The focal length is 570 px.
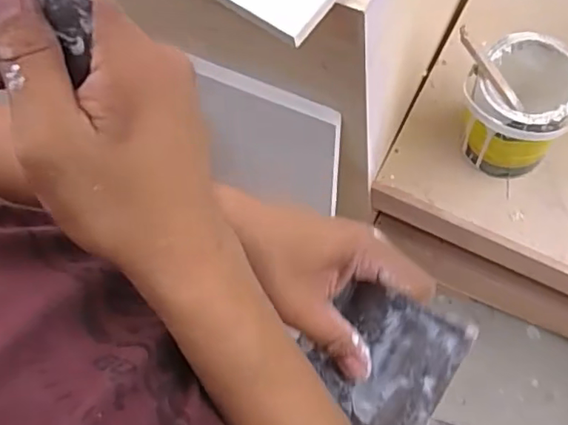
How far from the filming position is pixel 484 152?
3.145ft

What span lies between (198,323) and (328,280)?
10.1cm

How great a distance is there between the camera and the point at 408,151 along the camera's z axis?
1078mm

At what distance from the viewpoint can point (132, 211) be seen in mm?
237

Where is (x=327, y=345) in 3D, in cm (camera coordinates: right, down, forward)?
(2.7, 8.0, 33.6)

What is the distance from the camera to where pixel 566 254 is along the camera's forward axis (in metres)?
0.95

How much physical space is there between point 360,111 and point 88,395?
24.35 inches

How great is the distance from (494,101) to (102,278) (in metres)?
0.72

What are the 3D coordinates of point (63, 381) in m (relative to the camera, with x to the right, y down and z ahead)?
(-0.086, 0.067, 0.232)

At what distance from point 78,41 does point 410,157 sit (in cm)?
90.0

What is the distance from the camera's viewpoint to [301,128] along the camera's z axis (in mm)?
844

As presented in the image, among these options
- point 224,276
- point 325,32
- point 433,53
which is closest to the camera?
point 224,276

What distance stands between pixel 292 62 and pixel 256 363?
0.53 meters

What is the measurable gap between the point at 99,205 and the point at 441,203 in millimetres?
879

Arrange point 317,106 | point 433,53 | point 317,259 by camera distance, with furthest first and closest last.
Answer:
point 433,53
point 317,106
point 317,259

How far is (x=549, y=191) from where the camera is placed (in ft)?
3.25

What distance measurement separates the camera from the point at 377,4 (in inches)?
24.76

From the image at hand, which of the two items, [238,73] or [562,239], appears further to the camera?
[562,239]

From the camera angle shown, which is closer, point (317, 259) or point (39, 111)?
point (39, 111)

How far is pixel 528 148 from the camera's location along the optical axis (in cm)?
91.1

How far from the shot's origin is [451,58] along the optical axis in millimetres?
1121

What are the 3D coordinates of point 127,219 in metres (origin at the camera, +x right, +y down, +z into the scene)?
(-0.061, 0.003, 0.238)

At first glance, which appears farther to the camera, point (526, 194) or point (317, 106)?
point (526, 194)
